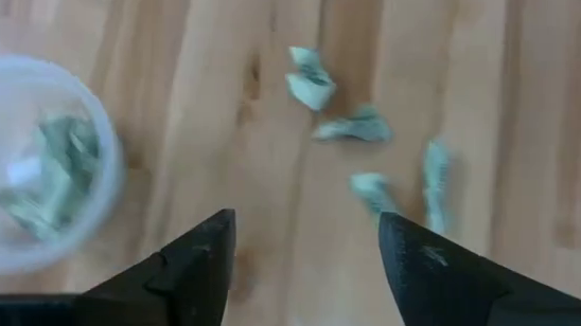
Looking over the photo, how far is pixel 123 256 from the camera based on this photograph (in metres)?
0.210

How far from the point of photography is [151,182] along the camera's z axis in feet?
0.717

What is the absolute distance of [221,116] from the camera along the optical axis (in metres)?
0.228

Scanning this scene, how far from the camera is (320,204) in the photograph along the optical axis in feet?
0.732

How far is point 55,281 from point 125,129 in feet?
0.340

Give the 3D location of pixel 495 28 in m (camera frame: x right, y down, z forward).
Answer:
(0.148, -0.097, 0.251)

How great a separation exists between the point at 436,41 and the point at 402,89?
4.5 centimetres

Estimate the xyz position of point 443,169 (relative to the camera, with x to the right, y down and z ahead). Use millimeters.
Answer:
(102, 5, 231)

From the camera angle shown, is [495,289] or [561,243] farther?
[561,243]

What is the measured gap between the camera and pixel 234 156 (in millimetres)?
225

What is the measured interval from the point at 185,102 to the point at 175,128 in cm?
1.9

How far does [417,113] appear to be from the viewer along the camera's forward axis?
0.778 ft

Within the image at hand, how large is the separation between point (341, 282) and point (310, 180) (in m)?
0.068

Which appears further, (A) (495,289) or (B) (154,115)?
(B) (154,115)

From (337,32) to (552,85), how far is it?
0.158 metres

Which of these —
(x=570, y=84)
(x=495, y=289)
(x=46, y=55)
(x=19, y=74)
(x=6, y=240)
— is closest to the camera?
(x=495, y=289)

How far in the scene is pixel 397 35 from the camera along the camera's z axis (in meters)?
0.245

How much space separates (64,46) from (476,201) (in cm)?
29.7

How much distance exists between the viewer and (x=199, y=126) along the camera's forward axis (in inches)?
8.90

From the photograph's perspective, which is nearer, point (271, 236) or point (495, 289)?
point (495, 289)

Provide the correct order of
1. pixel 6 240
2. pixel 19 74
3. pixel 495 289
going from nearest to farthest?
1. pixel 495 289
2. pixel 19 74
3. pixel 6 240

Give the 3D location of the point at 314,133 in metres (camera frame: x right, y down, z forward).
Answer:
(0.016, -0.019, 0.230)

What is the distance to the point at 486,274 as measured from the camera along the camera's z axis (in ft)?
0.220
